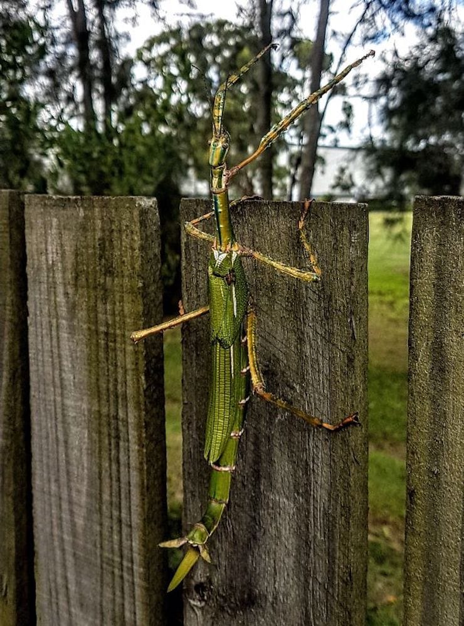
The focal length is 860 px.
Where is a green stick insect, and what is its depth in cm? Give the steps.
Position in the image: (232, 326)
Edge pixels: (172, 589), (266, 47)
Apparent span = sqrt((266 - 172)**2 + (589 - 47)**2) = 550 px
Physical span ~ 28.0 cm
Distance = focal length * physical span / apparent span = 860 * 28.0 / 550 = 43.8 cm
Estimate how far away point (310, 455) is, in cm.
46.0
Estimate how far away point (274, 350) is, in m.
0.460
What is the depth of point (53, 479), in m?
0.526
